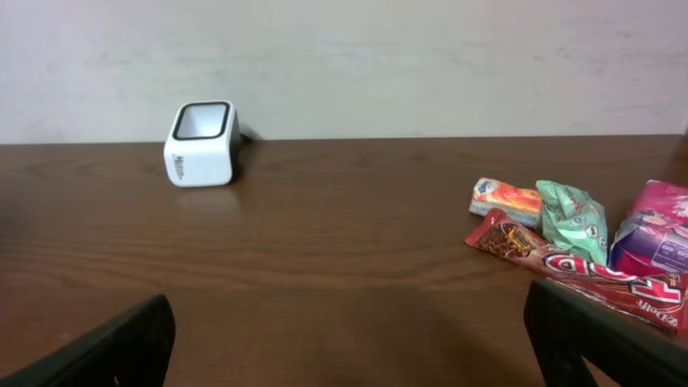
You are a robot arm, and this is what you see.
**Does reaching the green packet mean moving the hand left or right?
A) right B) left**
A)

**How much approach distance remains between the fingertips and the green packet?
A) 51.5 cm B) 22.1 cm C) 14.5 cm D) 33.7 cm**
B)

